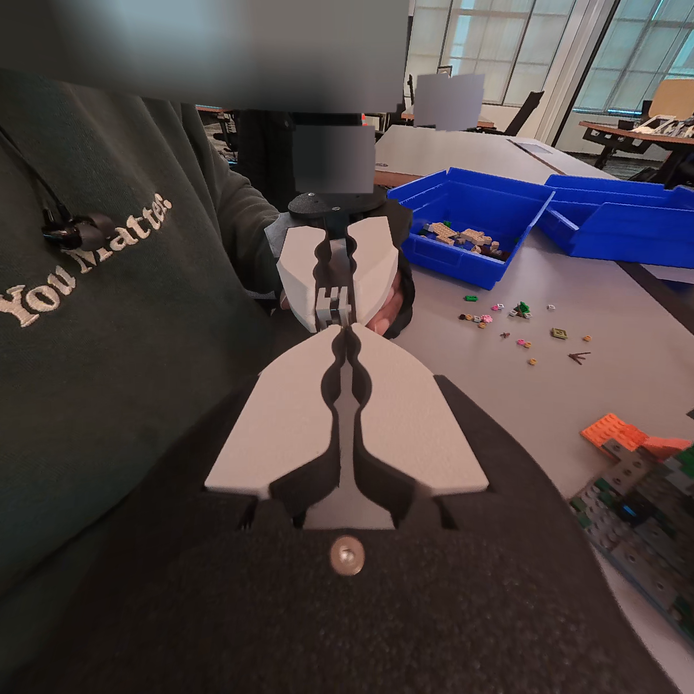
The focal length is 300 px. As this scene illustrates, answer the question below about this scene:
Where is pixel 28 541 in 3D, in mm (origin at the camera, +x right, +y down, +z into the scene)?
(-148, 91, 138)

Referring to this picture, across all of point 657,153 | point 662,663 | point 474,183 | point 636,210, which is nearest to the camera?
point 662,663

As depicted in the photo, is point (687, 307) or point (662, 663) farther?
point (687, 307)

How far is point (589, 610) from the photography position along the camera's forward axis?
0.152ft

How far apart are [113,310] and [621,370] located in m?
0.49

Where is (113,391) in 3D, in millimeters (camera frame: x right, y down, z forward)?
(-133, 25, 169)

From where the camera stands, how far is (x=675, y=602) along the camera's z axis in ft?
0.58

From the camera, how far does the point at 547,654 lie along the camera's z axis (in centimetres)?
4.0

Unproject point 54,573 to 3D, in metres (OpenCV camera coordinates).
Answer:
(-0.160, 0.124, 0.162)

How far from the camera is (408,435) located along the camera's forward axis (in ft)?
0.25

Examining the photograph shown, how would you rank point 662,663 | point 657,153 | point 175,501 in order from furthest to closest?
point 657,153 → point 662,663 → point 175,501

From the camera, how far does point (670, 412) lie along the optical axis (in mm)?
299

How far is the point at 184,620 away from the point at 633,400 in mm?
417

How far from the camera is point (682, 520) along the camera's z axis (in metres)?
0.21

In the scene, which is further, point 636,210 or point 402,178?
point 402,178

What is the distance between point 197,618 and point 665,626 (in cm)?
27.7

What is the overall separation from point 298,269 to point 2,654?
9.55 inches

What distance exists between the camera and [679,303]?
18.41 inches

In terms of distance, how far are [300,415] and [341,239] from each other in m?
0.17

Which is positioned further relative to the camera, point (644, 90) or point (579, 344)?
point (644, 90)

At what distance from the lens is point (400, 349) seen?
10.8cm

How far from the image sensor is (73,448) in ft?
0.49
